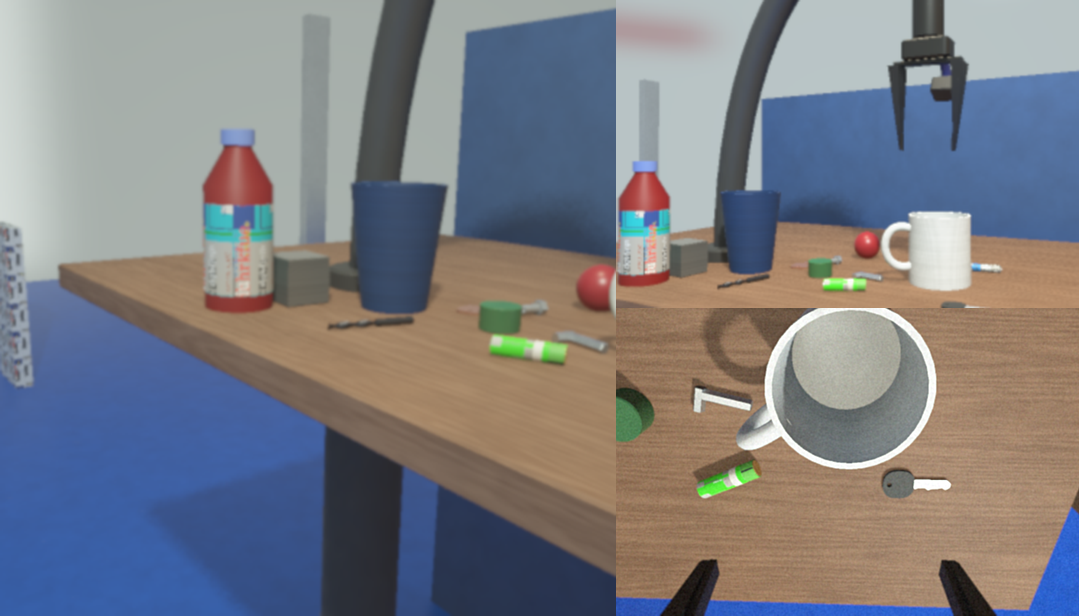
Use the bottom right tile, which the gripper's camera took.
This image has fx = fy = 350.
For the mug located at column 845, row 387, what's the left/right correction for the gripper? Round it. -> Measured sideways from the fingers, the position of the mug located at column 845, row 387 is 1 cm to the right.
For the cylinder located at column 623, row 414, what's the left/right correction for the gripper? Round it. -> Measured sideways from the fingers, the position of the cylinder located at column 623, row 414 is 14 cm to the left.
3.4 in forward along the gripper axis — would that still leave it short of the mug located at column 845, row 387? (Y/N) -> Y.
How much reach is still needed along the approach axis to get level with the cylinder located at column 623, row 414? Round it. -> Along the gripper's pointing direction, the cylinder located at column 623, row 414 lies ahead of the fingertips by 15 cm.
